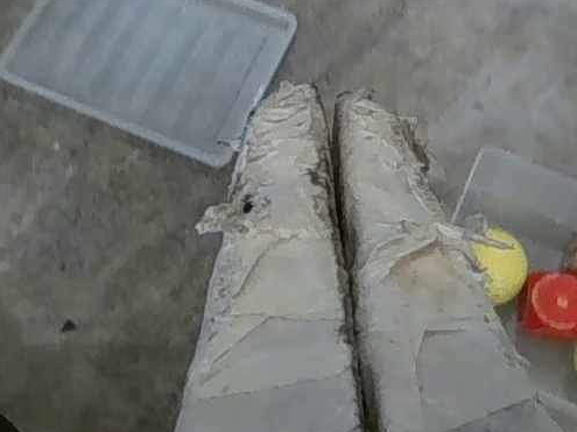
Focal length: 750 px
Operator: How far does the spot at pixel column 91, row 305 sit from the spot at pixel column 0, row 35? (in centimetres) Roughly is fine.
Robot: 32 cm or so.
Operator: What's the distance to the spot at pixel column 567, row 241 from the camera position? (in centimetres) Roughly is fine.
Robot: Around 69 cm.
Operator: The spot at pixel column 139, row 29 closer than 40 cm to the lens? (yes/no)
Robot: No.
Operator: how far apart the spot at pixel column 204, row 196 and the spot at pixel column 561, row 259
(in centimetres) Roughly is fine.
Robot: I get 34 cm.
